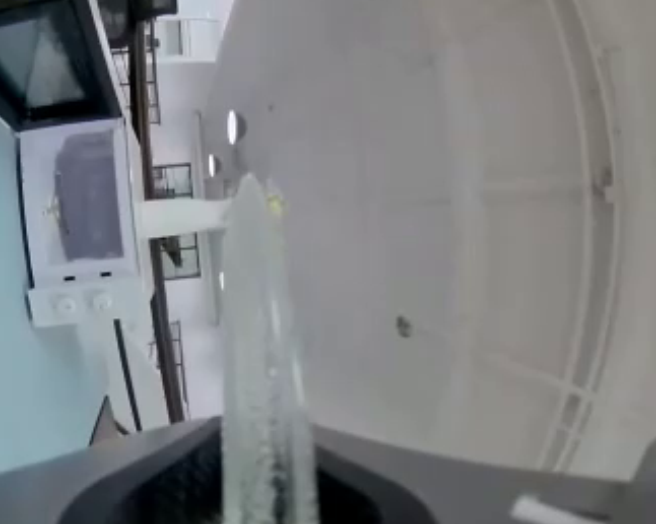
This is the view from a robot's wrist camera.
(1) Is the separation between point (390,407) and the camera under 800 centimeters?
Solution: yes
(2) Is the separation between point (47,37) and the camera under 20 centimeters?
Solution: no
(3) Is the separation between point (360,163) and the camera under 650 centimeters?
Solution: yes
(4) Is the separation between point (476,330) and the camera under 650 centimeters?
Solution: yes
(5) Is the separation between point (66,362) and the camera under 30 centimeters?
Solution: no
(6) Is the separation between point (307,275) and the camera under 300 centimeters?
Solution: no
